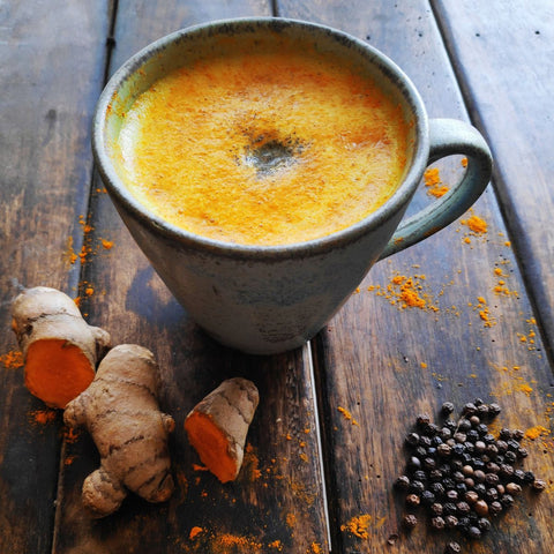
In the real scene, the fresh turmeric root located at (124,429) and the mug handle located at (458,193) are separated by 0.122 metres, point to point.
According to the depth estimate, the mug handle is 0.286 metres from the camera.
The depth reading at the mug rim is 0.237 metres.
